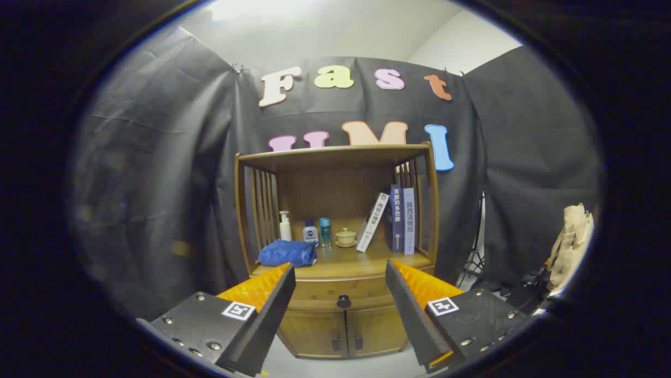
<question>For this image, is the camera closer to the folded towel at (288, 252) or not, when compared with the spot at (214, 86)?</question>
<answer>yes</answer>
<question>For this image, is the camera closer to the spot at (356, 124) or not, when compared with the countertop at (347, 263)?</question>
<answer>no</answer>
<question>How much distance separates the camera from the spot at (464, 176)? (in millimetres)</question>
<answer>Depth: 850 millimetres.</answer>
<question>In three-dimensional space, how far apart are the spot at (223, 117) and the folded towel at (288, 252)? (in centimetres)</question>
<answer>92 centimetres</answer>
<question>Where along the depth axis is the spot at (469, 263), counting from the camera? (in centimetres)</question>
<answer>Roughly 96 centimetres from the viewpoint.</answer>
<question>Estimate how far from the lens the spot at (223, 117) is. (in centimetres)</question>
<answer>The camera is 82 centimetres from the spot at (223, 117).</answer>
